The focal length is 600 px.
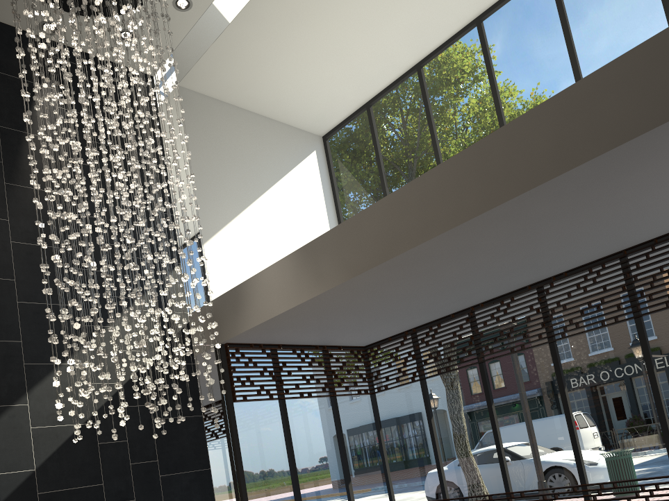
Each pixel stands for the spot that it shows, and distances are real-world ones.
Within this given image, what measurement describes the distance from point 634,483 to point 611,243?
2256 mm

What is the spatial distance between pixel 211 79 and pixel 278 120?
4.03 feet

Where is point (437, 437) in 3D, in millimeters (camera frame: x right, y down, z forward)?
(1257, 2243, 6996)

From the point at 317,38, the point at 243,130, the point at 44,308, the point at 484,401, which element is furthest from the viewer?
the point at 243,130

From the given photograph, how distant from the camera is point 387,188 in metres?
8.15

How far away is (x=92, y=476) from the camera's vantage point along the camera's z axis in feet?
16.5

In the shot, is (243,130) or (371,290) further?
(243,130)

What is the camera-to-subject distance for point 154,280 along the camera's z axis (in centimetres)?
444

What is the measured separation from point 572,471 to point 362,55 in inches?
208

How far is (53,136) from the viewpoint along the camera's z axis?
20.3 feet

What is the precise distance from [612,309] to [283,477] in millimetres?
3846

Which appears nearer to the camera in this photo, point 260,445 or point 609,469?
point 609,469

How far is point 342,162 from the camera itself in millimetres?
8826

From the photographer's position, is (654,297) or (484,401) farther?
(484,401)

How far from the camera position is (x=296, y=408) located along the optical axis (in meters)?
6.89

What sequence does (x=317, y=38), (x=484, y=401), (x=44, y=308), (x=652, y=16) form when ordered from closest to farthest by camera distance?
(x=44, y=308) < (x=652, y=16) < (x=484, y=401) < (x=317, y=38)

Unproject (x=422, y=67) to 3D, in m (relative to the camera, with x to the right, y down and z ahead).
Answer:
(1.08, -2.16, 8.00)

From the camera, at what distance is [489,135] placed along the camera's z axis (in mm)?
4365

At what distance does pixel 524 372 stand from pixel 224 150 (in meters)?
4.41

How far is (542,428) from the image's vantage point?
239 inches

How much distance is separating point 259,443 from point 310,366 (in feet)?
4.01

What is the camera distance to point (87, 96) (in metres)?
6.06

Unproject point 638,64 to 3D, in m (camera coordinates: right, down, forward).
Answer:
(1.72, -1.02, 3.72)
